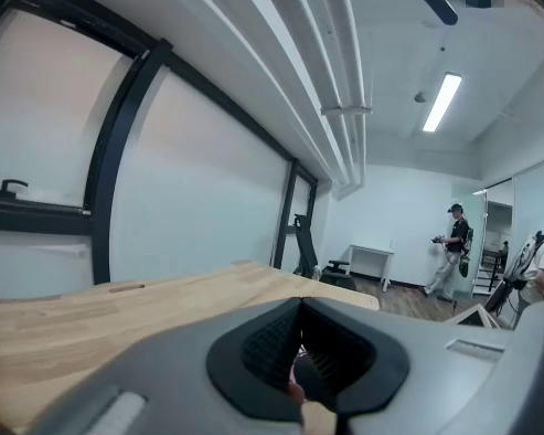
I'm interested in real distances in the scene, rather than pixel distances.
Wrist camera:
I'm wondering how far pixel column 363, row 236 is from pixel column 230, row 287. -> 3.16 meters
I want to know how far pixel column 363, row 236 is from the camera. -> 3.05 meters
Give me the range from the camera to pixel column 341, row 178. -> 2.86 meters
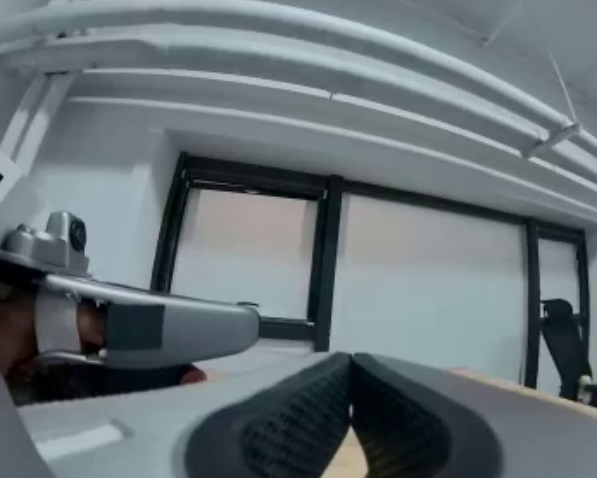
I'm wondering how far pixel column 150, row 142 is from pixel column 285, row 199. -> 0.77 meters
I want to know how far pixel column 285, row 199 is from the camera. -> 1.53 meters
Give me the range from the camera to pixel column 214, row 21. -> 0.79 meters
